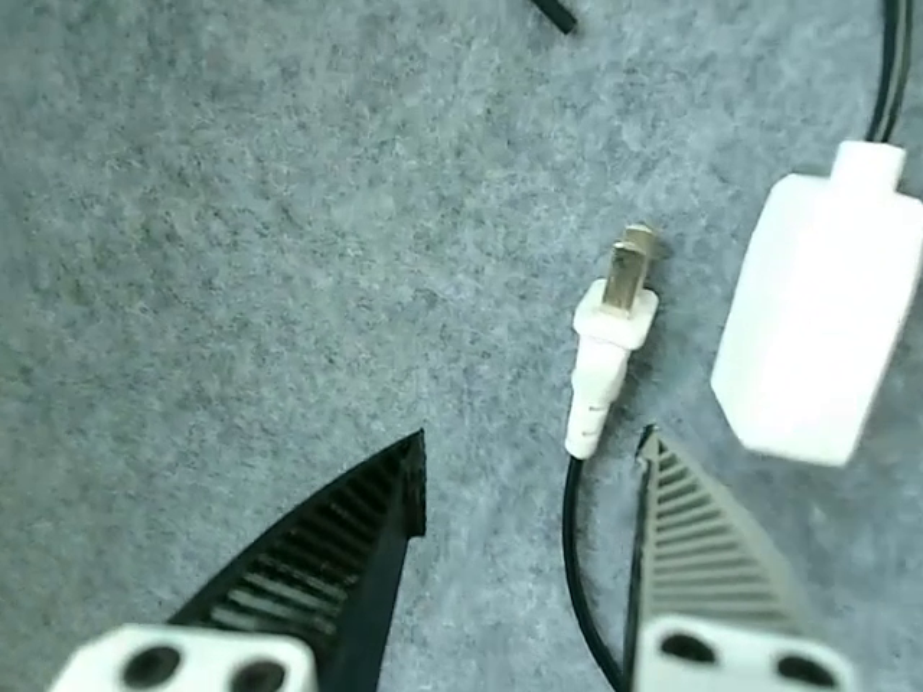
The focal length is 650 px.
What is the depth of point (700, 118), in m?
0.129
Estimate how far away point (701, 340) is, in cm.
14.4
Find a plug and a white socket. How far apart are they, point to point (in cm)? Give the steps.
Plug: pixel (609, 338), depth ~ 12.9 cm
White socket: pixel (819, 326), depth ~ 11.2 cm
Offset across the image ~ 3.2 cm
Depth offset = 12.9 - 11.2 = 1.7 cm
Straight-line distance = sqrt(offset across the image**2 + depth offset**2) = sqrt(3.2**2 + 1.7**2) = 3.6 cm
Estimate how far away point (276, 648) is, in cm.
7.3
